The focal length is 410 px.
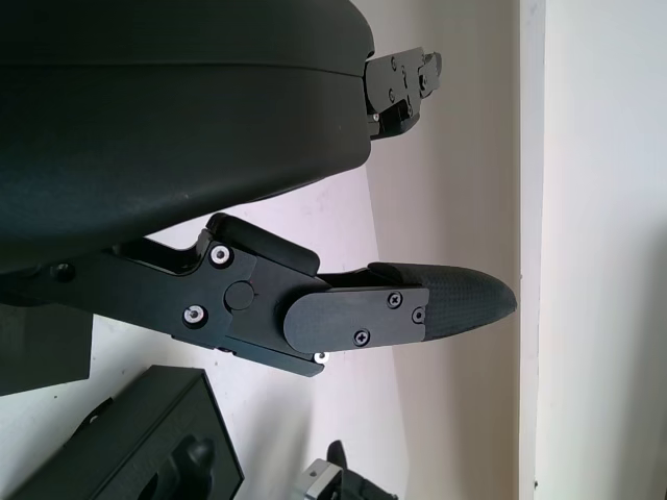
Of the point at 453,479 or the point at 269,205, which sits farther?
the point at 453,479

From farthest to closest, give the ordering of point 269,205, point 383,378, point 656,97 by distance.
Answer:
point 383,378 → point 656,97 → point 269,205

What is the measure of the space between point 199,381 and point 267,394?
0.488 ft

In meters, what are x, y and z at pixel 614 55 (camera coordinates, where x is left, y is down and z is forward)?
(-0.349, -0.236, 0.502)

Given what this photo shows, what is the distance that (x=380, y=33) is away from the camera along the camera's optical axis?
51.3 cm

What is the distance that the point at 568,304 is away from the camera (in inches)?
25.38

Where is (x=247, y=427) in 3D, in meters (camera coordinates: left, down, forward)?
(0.064, 0.137, 0.308)

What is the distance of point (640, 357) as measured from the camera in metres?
0.663

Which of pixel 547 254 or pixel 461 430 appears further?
pixel 461 430

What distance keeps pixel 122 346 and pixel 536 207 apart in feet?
1.626

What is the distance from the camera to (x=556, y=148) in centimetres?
55.6

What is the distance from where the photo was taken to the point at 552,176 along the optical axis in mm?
571

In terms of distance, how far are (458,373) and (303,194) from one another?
479 millimetres

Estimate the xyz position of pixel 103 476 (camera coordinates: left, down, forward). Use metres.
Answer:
(0.086, 0.087, 0.152)

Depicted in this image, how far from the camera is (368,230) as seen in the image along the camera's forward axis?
59.8 cm

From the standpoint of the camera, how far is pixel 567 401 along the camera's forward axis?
2.363 feet

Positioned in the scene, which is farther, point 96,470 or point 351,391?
point 351,391

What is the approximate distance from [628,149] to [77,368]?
2.136ft

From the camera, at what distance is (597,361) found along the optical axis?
0.679 m

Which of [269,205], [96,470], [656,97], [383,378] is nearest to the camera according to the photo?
[96,470]

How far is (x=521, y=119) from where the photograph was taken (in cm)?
48.2

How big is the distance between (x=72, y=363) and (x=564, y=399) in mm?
801

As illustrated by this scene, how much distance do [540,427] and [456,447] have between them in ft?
0.518
